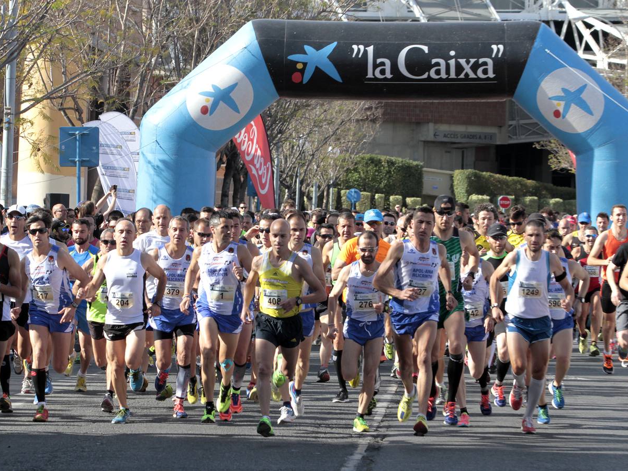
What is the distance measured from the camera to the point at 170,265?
949 centimetres

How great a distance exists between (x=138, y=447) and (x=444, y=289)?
9.88 ft

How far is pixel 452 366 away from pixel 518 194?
51.3 metres

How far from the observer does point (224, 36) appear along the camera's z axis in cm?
2402

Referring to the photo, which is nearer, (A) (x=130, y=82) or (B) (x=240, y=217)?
(B) (x=240, y=217)

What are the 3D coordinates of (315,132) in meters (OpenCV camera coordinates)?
(0.07, -4.02, 39.47)

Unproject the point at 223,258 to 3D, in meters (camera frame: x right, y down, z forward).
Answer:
(-0.78, 0.20, 8.76)

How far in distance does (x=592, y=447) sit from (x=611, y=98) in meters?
8.81

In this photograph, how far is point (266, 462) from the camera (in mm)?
6983

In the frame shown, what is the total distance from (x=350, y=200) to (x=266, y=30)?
84.8ft

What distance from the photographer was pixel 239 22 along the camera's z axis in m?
24.0

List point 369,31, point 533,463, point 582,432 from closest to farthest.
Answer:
point 533,463 → point 582,432 → point 369,31

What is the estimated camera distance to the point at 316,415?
905cm

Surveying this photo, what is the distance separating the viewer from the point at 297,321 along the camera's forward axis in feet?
27.3

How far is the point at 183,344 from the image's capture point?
908 cm

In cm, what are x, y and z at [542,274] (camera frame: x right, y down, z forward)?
(192, 33, 850)

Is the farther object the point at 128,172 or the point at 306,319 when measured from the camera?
the point at 128,172

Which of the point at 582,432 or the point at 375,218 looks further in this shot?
the point at 375,218

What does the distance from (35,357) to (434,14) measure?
51.6m

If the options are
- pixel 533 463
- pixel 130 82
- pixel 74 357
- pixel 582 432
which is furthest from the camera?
pixel 130 82

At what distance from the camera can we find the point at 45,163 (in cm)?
2753

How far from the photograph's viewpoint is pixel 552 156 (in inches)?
2071

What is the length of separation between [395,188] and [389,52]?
38.7 m
